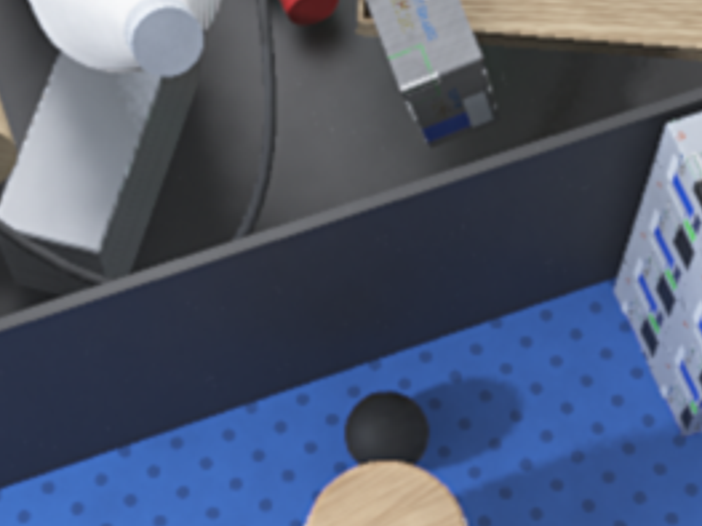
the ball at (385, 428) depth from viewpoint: 32.4 in
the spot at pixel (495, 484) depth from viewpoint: 33.6 in
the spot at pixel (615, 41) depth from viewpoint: 33.4 in
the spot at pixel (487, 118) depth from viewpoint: 32.7 in
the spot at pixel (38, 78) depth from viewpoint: 37.7 in
